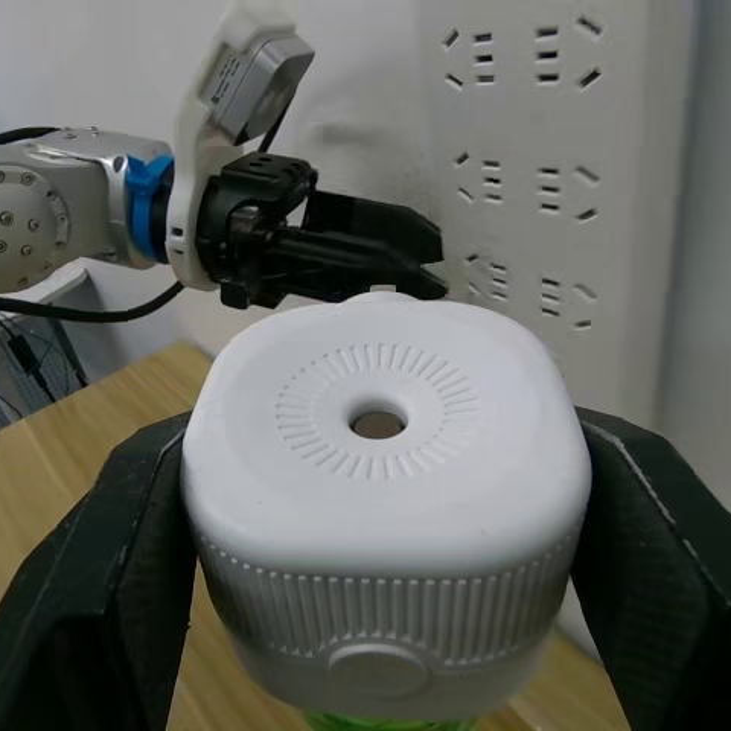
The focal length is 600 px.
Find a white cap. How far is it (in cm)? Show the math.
Pixel: (386, 574)
Endpoints: (183, 488), (579, 522)
Size in pixels = sqrt((579 - 183)^2 + (522 - 488)^2) = 397 px
Physical size ≈ 4.8 cm
Distance = focal length * physical size / size in pixels = 600 * 4.8 / 397 = 7.3 cm
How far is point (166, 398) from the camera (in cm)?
69.0
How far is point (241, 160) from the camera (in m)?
0.263
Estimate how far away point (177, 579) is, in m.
0.077
